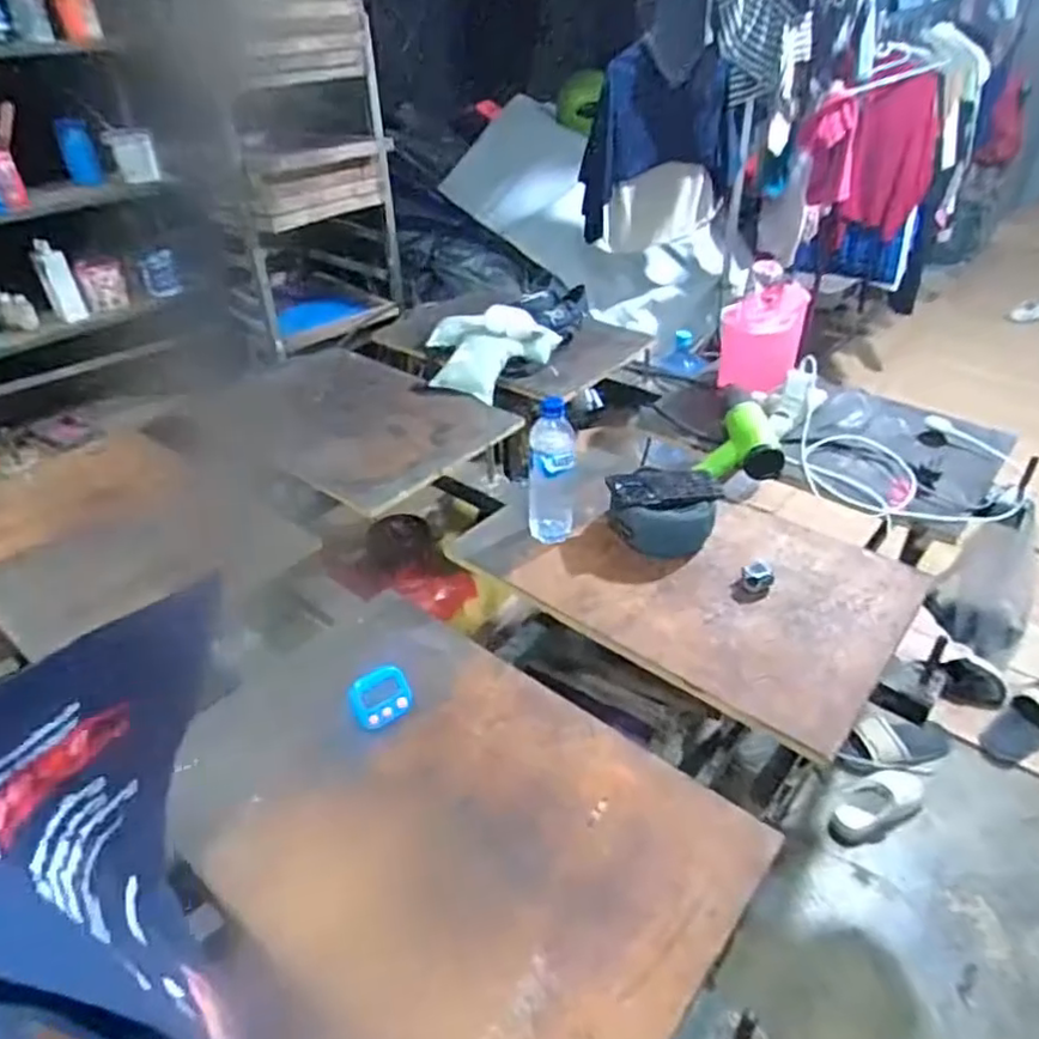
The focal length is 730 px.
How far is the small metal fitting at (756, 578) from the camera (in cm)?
97.0
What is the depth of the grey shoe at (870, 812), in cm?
159.9
